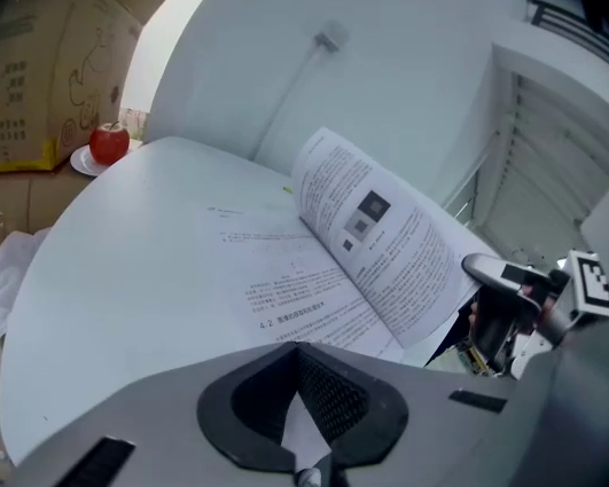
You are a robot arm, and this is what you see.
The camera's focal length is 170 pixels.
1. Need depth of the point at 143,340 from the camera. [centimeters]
About 7.3cm.
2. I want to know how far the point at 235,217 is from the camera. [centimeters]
About 22.9cm.
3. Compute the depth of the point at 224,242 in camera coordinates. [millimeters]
About 181mm.
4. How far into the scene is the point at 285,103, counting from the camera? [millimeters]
About 479mm.
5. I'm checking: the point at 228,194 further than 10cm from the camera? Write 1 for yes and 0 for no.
1
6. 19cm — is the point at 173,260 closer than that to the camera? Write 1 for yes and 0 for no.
1
